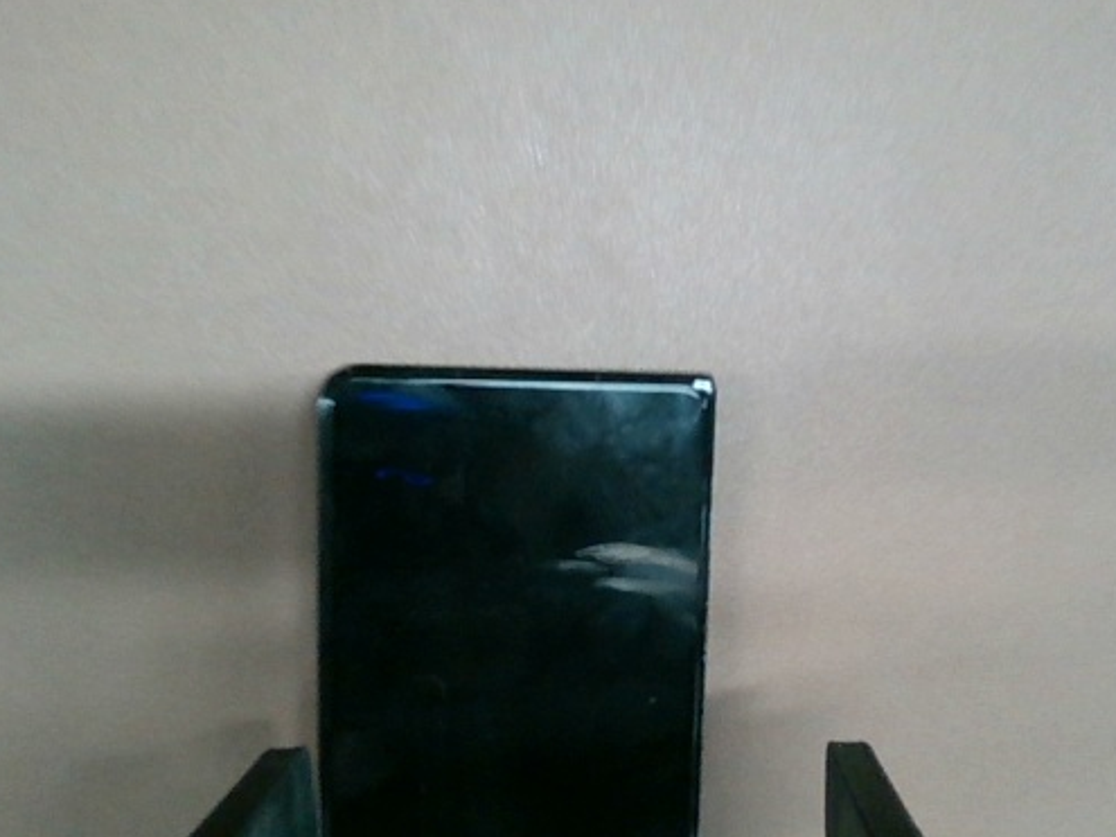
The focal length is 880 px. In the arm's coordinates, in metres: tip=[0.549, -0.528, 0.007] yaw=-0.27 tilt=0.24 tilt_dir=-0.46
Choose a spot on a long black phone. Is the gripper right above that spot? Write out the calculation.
Long black phone: pixel (515, 659)
Where the gripper would land: (574, 762)
Gap right in the picture: about -0.010 m
Gap up in the picture: about 0.022 m
Picture right, in the arm's axes = (cos(yaw), sin(yaw)) = (cos(-0.27), sin(-0.27)) = (0.964, -0.267)
Picture up, in the arm's axes = (-sin(yaw), cos(yaw)) = (0.267, 0.964)
Move = gap right * picture right + gap up * picture up = -0.010 * (0.964, -0.267) + 0.022 * (0.267, 0.964) = (-0.004, 0.024) m
Goal = tip + move = (0.549, -0.528) + (-0.004, 0.024) = (0.545, -0.504) m
Length of the move = sqrt((-0.004)^2 + 0.024^2) = 0.024 m
Lined up (within 0.02 m)? 0.024 >= 0.02, so no
